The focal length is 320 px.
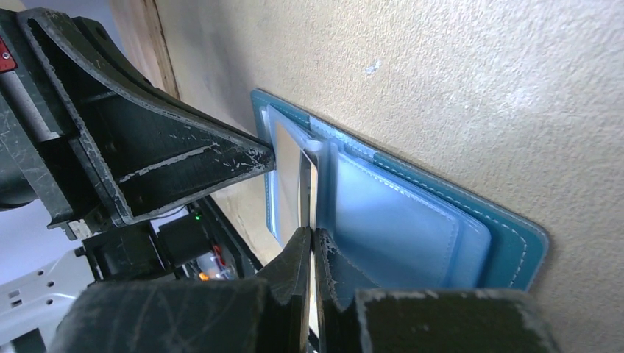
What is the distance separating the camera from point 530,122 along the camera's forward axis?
0.239ft

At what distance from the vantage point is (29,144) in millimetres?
132

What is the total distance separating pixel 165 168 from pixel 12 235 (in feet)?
2.087

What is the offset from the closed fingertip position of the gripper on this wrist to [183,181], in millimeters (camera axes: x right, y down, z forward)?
(-72, -26, 26)

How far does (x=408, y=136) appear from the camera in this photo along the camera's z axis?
0.342 ft

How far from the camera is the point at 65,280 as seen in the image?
0.345 m

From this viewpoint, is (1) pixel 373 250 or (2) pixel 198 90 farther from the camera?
(2) pixel 198 90

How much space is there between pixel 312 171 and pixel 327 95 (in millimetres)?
34

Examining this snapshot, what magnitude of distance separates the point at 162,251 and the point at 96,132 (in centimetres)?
30.3

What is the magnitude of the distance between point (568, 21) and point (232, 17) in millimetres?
162

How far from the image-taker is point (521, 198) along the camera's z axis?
0.266ft

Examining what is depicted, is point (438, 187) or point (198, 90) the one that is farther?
point (198, 90)

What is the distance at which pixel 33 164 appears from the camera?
134mm

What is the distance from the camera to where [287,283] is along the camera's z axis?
0.262 ft

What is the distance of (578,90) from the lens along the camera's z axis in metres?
0.063

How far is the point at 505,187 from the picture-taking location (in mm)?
83

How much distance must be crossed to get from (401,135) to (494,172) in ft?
0.106

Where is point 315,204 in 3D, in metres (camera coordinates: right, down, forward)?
(-0.001, 0.011, 0.151)

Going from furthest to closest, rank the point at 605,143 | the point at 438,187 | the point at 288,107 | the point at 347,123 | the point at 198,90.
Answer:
the point at 198,90
the point at 288,107
the point at 347,123
the point at 438,187
the point at 605,143

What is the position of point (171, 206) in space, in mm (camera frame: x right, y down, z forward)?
(-78, 13, 168)

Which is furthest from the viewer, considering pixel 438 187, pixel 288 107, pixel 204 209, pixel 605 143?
pixel 204 209

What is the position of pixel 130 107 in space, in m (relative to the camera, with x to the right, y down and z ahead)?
(-0.092, -0.036, 0.155)

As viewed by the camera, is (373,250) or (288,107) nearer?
(373,250)

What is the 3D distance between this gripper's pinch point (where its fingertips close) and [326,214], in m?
0.013

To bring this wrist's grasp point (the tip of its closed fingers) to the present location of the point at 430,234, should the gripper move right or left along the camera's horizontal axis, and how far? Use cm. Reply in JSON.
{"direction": "right", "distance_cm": 3.8}

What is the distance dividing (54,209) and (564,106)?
188 mm

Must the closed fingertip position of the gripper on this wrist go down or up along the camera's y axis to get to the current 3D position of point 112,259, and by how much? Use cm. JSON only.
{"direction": "down", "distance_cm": 6.5}
